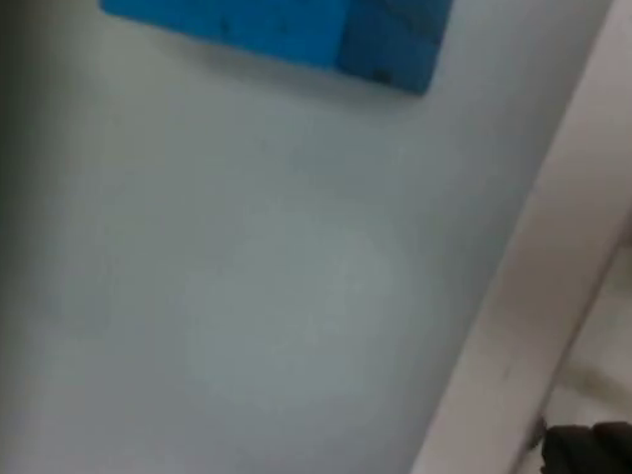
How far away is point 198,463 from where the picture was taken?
0.760 feet

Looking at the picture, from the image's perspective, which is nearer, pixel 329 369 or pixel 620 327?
pixel 620 327

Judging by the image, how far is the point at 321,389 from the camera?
0.207 m

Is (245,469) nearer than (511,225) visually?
No

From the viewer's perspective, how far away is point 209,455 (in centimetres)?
23.0

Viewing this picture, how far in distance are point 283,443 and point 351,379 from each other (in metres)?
0.030

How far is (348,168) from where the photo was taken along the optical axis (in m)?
0.202

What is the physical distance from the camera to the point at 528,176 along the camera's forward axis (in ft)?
0.577

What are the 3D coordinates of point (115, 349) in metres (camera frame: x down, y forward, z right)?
(0.034, 0.232, -0.061)

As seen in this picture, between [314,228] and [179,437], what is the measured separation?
0.269ft

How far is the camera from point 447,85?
187 millimetres

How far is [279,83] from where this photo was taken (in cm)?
21.1

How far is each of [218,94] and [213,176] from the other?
0.023 m

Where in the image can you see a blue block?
(274, 6)

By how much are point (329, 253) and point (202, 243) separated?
42 millimetres

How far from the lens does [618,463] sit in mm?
103

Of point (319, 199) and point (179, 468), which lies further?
point (179, 468)

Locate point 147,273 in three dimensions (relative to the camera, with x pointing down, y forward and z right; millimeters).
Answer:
(11, 229, -51)
